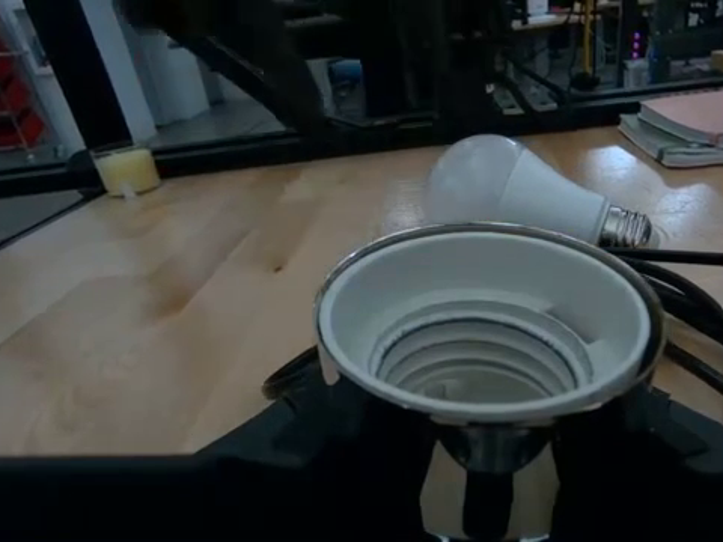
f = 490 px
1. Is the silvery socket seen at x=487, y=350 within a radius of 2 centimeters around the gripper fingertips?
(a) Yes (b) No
a
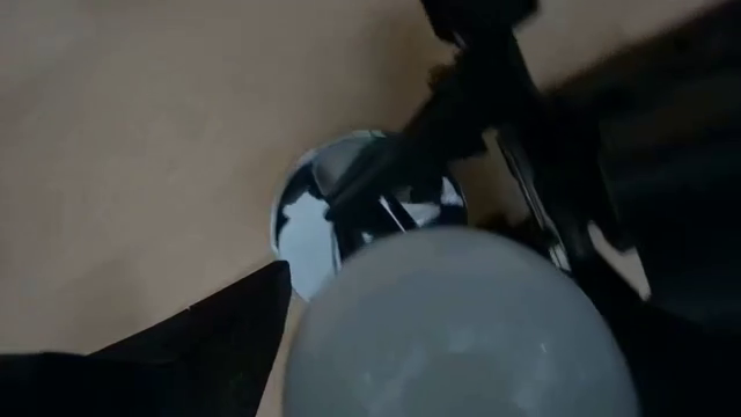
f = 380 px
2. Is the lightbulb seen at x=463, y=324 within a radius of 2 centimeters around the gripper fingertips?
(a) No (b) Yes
a
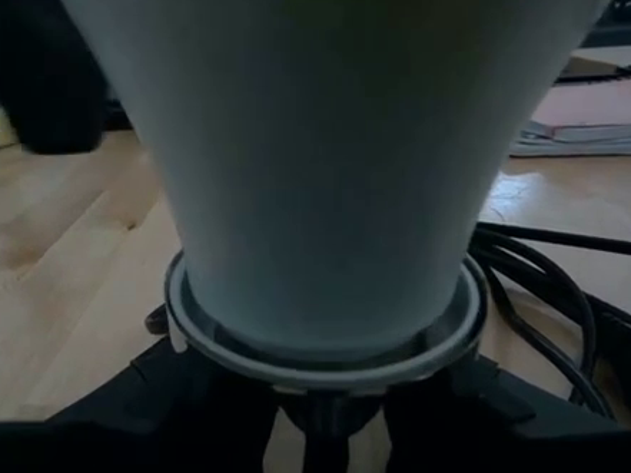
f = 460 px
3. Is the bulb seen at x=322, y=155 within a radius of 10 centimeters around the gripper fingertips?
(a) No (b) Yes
b
